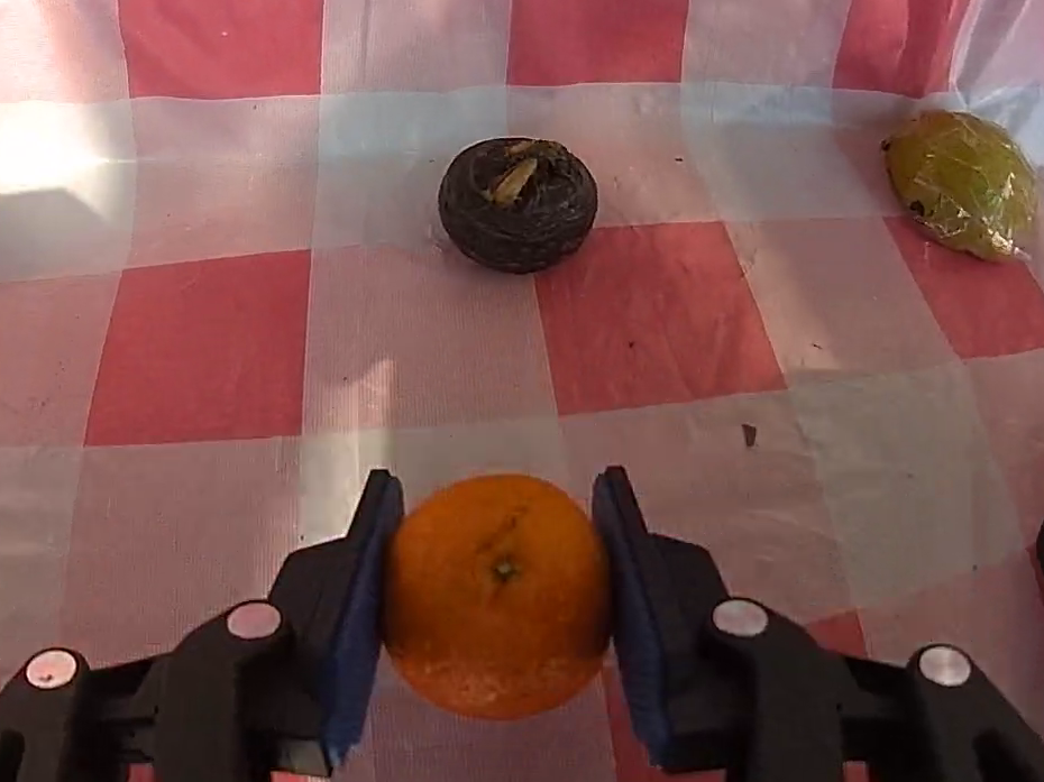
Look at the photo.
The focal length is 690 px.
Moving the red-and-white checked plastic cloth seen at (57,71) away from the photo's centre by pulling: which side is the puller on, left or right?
left

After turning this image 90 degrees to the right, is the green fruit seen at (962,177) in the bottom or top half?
bottom

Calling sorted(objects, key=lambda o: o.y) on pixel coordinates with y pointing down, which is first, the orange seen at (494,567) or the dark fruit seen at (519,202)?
the dark fruit

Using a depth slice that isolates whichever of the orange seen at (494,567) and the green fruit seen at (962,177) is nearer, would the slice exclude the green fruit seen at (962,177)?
yes

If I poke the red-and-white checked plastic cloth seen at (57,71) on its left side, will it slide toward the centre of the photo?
yes

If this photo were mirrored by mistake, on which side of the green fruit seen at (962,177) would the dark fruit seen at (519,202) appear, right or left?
right

